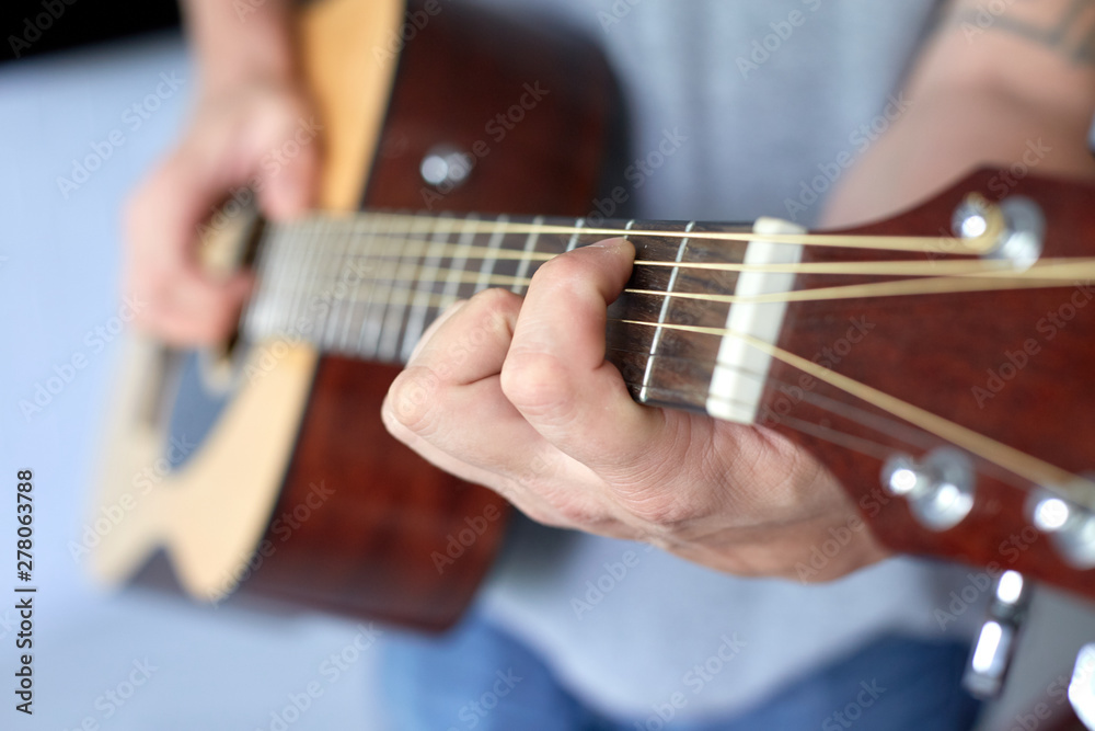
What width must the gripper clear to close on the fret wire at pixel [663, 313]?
0.2 centimetres

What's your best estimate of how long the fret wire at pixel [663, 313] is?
4.3 centimetres

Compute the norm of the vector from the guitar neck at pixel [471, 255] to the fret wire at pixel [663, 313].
11.2 centimetres

